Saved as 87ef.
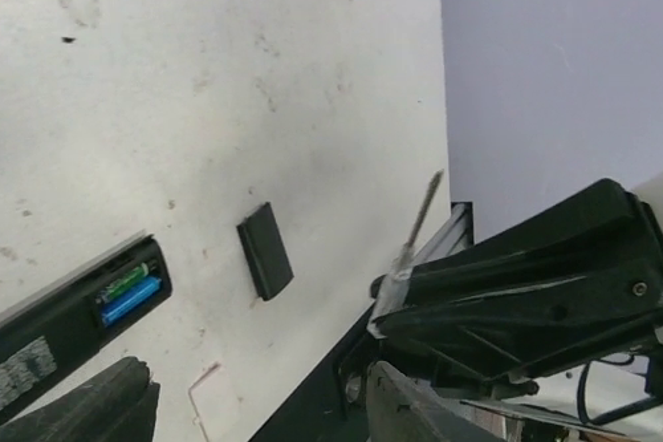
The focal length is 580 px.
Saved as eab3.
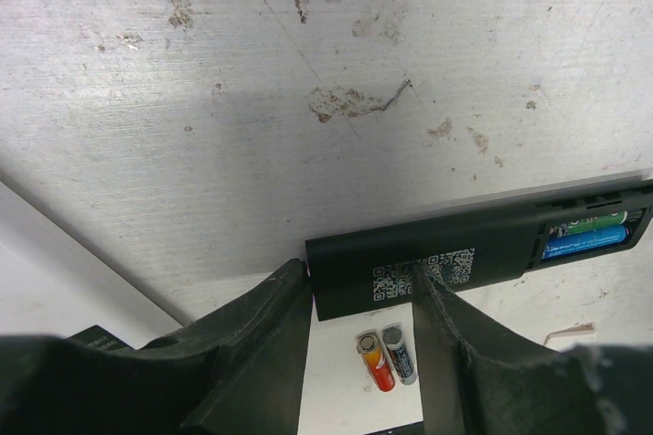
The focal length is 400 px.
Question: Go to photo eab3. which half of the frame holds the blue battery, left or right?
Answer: right

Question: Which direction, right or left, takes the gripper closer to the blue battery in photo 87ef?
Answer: left

